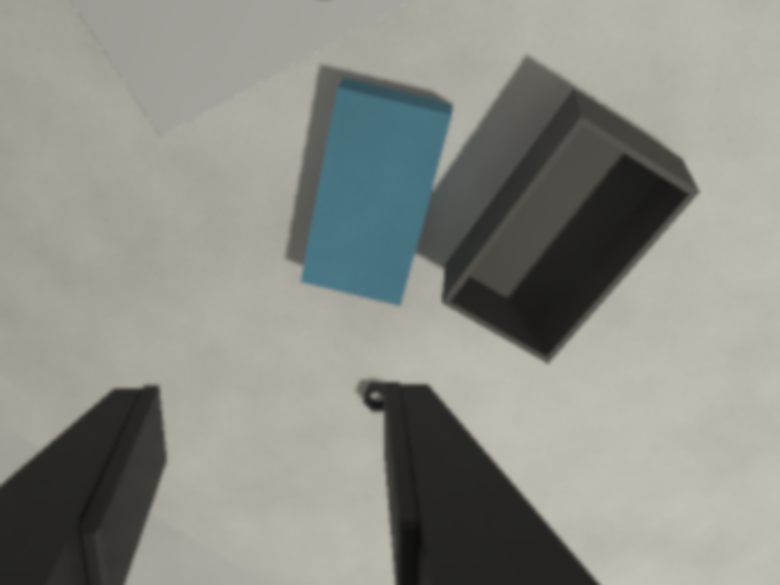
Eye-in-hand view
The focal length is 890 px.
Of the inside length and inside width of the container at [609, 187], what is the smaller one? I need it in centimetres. 4
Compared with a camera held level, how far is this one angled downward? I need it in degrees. 60
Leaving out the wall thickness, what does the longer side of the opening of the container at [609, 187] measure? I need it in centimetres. 6
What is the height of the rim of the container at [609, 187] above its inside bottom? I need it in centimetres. 2
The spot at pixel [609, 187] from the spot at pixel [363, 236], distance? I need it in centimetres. 8
